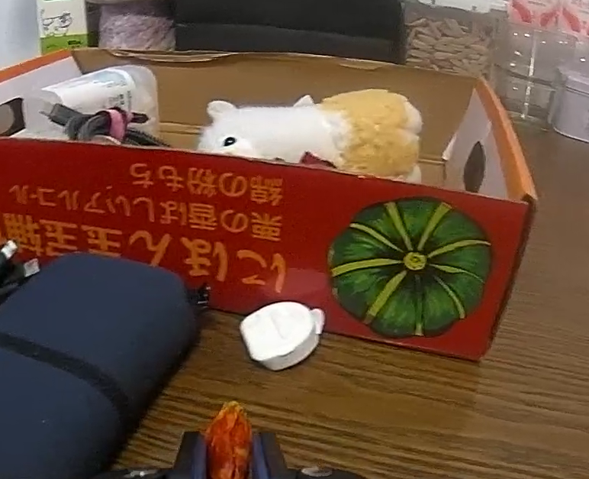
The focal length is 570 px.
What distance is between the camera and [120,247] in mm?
230

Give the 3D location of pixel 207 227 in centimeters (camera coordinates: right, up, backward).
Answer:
(-3.3, 0.5, -21.5)

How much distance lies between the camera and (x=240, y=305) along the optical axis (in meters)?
0.231

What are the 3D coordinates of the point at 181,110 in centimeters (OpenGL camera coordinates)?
(-8.8, 10.5, -44.3)

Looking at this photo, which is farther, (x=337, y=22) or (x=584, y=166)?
(x=337, y=22)

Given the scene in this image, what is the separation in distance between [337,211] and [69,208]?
0.113 meters

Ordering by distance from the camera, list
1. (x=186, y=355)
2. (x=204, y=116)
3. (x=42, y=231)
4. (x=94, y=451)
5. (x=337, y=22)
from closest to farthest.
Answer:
(x=94, y=451) < (x=186, y=355) < (x=42, y=231) < (x=204, y=116) < (x=337, y=22)

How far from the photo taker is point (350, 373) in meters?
0.210

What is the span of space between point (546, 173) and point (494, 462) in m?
0.326

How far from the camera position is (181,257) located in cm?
22.5

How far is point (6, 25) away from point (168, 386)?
2.881 ft

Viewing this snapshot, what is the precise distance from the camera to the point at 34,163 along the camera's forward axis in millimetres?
219

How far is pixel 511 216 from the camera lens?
0.610 ft

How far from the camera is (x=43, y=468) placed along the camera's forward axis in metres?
0.130

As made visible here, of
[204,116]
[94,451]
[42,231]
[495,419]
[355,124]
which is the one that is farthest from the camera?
[204,116]

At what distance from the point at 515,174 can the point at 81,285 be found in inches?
6.75

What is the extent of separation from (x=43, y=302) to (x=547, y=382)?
200mm

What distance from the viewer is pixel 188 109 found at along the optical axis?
0.442 meters

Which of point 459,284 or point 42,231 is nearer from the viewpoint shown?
point 459,284

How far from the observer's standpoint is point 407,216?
194 mm

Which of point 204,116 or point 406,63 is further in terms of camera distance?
point 406,63

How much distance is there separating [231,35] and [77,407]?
56.2 cm

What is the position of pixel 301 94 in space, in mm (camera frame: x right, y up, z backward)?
(7, 108, -414)
